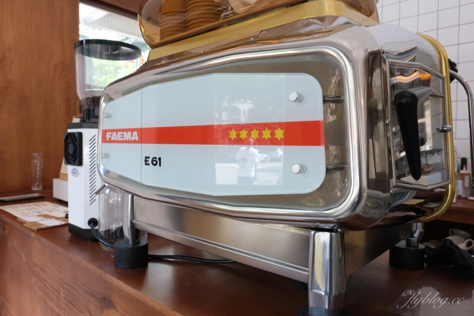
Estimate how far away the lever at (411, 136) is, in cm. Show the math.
Edges: (438, 91), (412, 178)
True size ≈ 11.5 cm
Size in pixels = √((438 − 412)² + (178 − 91)²) = 91 px
Focal length ≈ 320 px
Distance from the camera = focal length × true size ÷ size in pixels = 320 × 11.5 ÷ 91 = 40.4 cm
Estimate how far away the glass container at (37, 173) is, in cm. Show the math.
Edges: (37, 152), (37, 190)
True size ≈ 23.5 cm
Size in pixels = 190 − 152 = 38 px
Distance from the camera = focal length × true size ÷ size in pixels = 320 × 23.5 ÷ 38 = 197.9 cm
